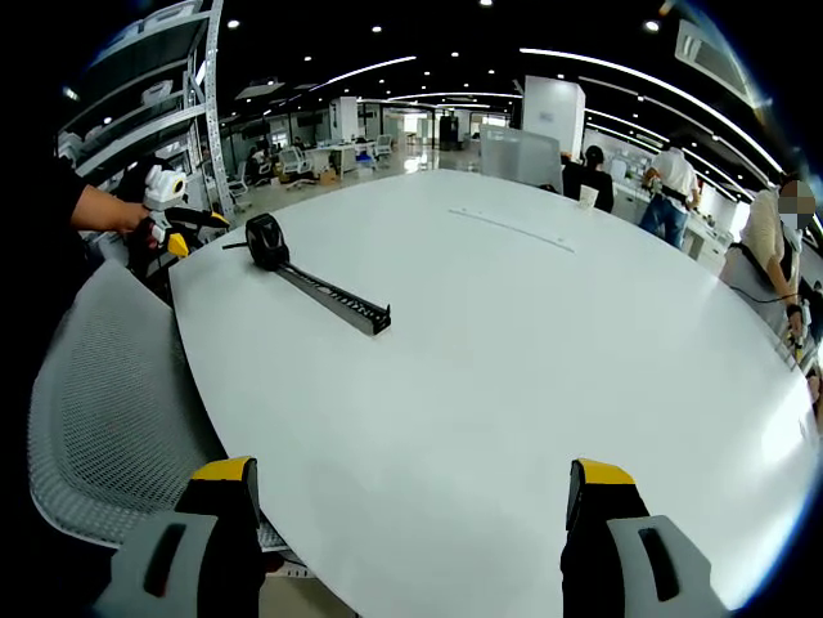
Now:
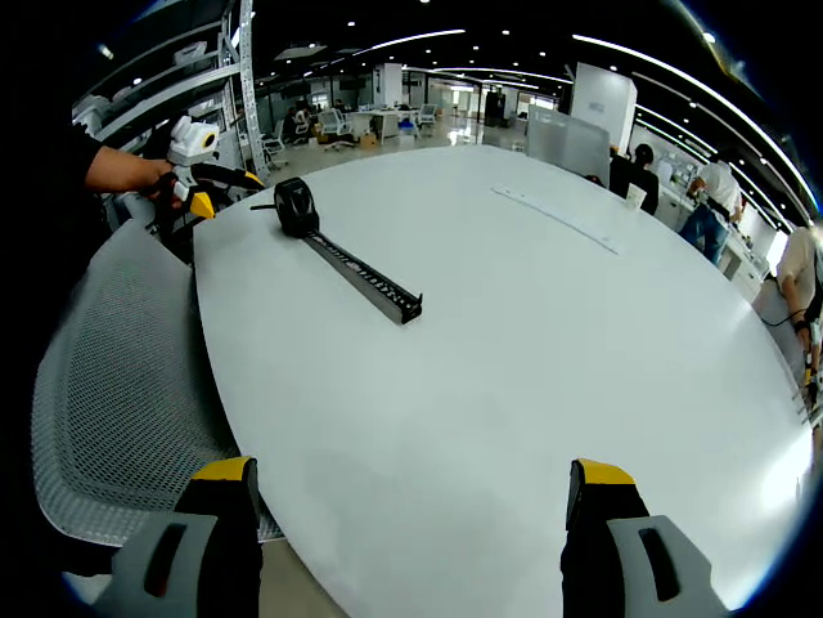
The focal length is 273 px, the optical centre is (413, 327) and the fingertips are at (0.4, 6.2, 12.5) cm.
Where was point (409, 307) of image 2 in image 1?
[379, 318]
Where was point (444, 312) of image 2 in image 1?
[413, 323]
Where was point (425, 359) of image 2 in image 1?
[398, 365]
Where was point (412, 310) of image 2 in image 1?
[381, 321]
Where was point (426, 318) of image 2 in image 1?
[396, 329]
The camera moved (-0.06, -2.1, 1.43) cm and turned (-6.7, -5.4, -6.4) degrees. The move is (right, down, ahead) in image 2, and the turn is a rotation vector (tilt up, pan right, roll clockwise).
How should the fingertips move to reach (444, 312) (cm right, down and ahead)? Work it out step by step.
Match in image 1: (413, 323)
Lens distortion: small
With the camera's turn undone = (413, 323) rotated by (6.7, 5.4, 6.4) degrees = (441, 292)
Disparity in y = 292 − 312 = -20 px
Pixels from centre = 292 − 327 = -35 px
Depth = (focal length × move down − pixels from centre × move ahead) ÷ disparity = (273 × (-2.1) − (-35) × 1.43) ÷ (-20) = (-573.3 − (-50.05)) ÷ (-20) = -523.25 ÷ (-20) = 26.2 cm
Right of the camera = (x − centre x) × depth ÷ focal length = (444 − 413) × 26.2 ÷ 273 = 3.0 cm
Down from the camera = (y − centre y) × depth ÷ focal length = (312 − 327) × 26.2 ÷ 273 = -1.4 cm
From the fingertips = (right, down, depth) − fingertips = (3.0, -1.4, 26.2) − (0.4, 6.2, 12.5) = (2.6, -7.6, 13.7) cm
Is that point where the fingertips would close? no
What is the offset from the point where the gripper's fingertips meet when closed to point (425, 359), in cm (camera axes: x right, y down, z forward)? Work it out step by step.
Match in image 1: (398, 365)
Lens distortion: small
With the camera's turn undone = (398, 365) rotated by (6.7, 5.4, 6.4) degrees = (421, 332)
Disparity in y = 332 − 359 = -27 px
Pixels from centre = 332 − 327 = 5 px
Depth = (focal length × move down − pixels from centre × move ahead) ÷ disparity = (273 × (-2.1) − 5 × 1.43) ÷ (-27) = (-573.3 − 7.15) ÷ (-27) = -580.45 ÷ (-27) = 21.5 cm
Right of the camera = (x − centre x) × depth ÷ focal length = (425 − 413) × 21.5 ÷ 273 = 0.9 cm
Down from the camera = (y − centre y) × depth ÷ focal length = (359 − 327) × 21.5 ÷ 273 = 2.5 cm
From the fingertips = (right, down, depth) − fingertips = (0.9, 2.5, 21.5) − (0.4, 6.2, 12.5) = (0.5, -3.7, 9.0) cm
Is that point where the fingertips would close? no
